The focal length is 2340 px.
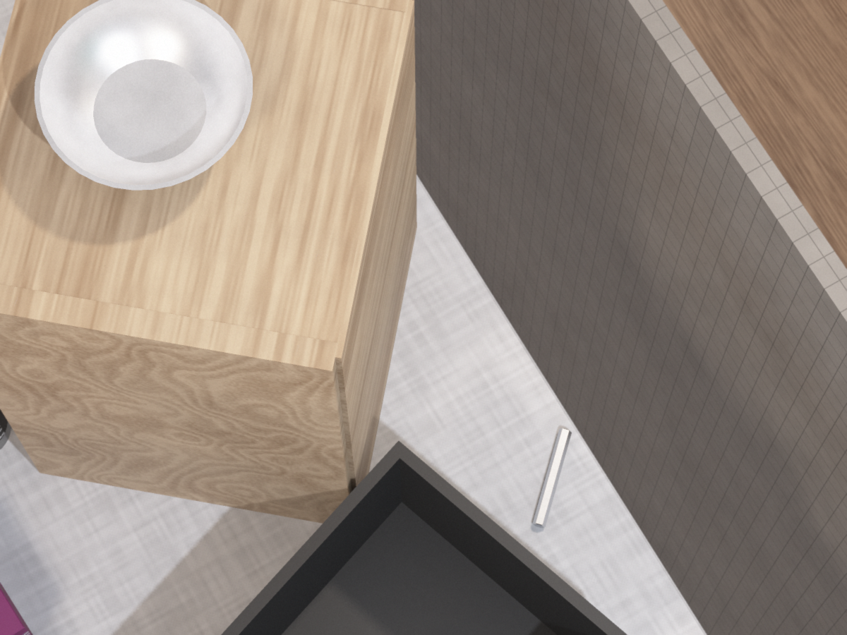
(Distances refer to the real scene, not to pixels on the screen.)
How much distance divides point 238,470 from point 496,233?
856 millimetres

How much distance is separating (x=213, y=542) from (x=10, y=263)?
1.261ft

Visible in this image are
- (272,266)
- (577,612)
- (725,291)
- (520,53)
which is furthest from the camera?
(520,53)

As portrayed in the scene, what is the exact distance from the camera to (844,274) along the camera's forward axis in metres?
1.527

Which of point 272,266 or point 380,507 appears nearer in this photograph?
point 272,266

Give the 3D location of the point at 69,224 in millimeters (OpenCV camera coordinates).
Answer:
(-198, -52, 1306)

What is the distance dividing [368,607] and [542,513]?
137 mm

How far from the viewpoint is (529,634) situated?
160.0cm

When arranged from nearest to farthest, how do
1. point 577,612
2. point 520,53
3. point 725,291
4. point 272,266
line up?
point 272,266 < point 577,612 < point 725,291 < point 520,53

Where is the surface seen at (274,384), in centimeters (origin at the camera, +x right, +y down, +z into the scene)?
(-8.4, 3.8, 132.2)

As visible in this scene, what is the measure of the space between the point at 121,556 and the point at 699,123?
497mm

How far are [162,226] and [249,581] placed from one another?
1.275ft

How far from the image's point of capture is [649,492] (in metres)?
2.308

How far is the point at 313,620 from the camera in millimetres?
1603

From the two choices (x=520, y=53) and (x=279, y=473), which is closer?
(x=279, y=473)

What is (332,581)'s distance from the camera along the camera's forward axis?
1612 mm

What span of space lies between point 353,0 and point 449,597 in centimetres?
46.0

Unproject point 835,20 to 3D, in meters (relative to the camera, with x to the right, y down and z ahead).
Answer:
(0.474, -0.342, 2.688)

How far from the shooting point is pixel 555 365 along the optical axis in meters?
2.406

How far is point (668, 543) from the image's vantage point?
234.3cm

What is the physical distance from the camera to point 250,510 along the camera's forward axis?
1.631m

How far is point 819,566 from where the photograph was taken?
6.157ft
